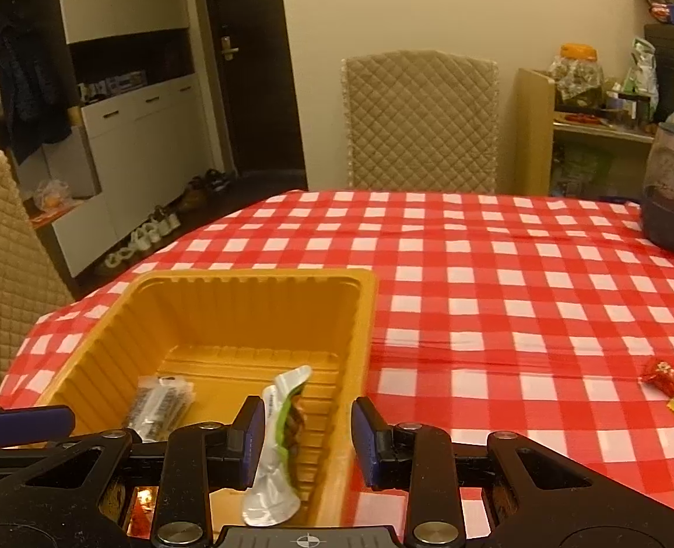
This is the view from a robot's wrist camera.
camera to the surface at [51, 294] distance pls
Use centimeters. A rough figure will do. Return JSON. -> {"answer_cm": 89}
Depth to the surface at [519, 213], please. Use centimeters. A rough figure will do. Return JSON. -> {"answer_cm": 59}
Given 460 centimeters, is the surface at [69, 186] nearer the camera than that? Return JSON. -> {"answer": true}
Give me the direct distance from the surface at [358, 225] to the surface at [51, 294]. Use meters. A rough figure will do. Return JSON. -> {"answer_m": 0.79}
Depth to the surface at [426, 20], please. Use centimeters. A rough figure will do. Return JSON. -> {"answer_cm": 120}
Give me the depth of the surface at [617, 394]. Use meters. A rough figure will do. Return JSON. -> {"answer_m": 0.29}
